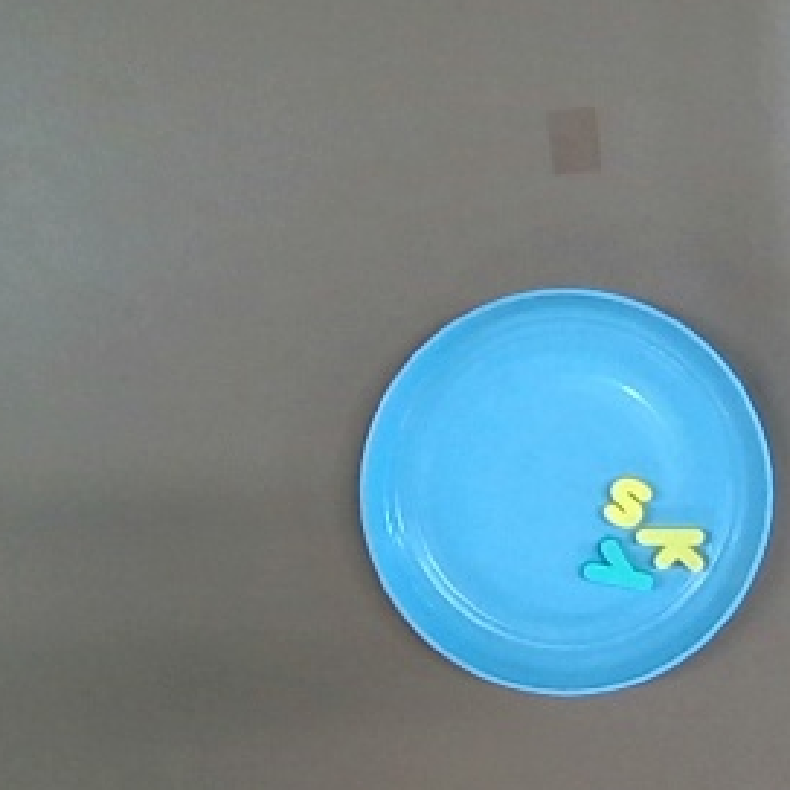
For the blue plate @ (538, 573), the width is 8 inches.
